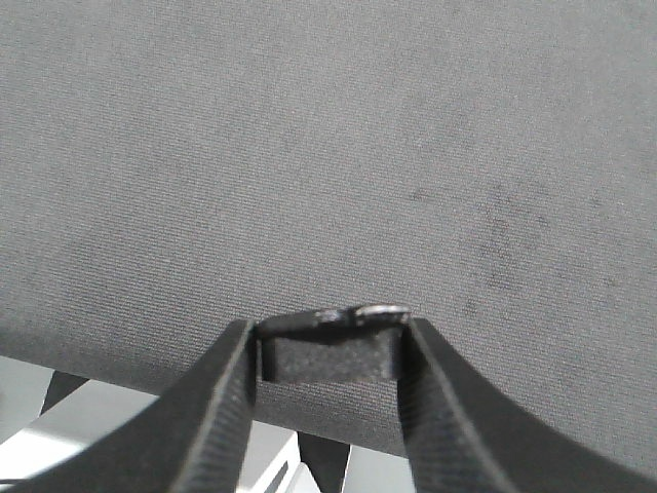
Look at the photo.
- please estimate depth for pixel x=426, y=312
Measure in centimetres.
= 33.2
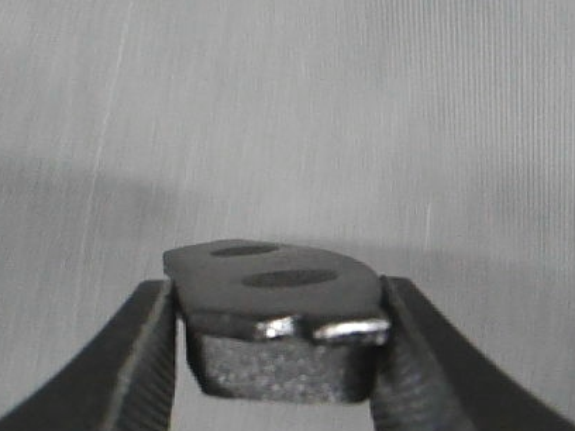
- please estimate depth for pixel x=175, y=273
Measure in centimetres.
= 14.1
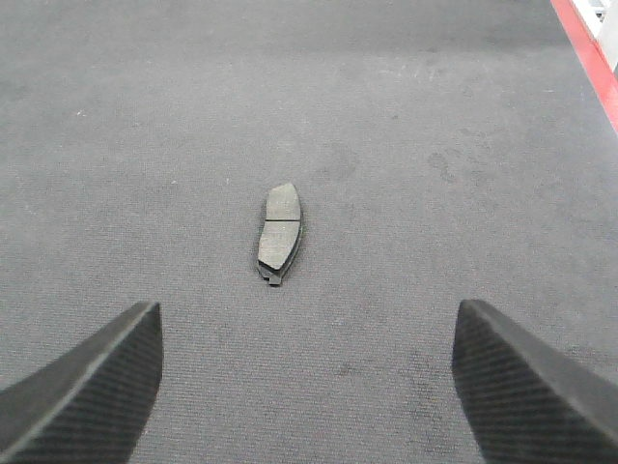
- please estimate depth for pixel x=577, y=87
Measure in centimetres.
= 56.9
